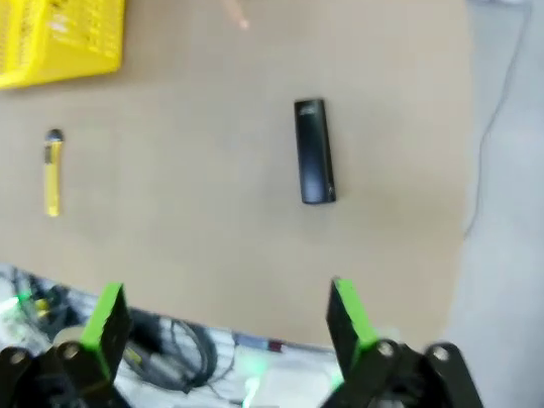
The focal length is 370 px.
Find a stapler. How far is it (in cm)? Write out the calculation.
Location: (313, 151)
Edges: (309, 99), (319, 204)
Apparent size = sqrt((319 - 309)**2 + (204 - 99)**2) = 105 px
Actual size ~ 11.0 cm
Distance from the camera = focal length * actual size / apparent size = 370 * 11.0 / 105 = 38.8 cm
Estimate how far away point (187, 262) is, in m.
0.49
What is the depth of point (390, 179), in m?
0.38
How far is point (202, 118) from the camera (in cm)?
45.9
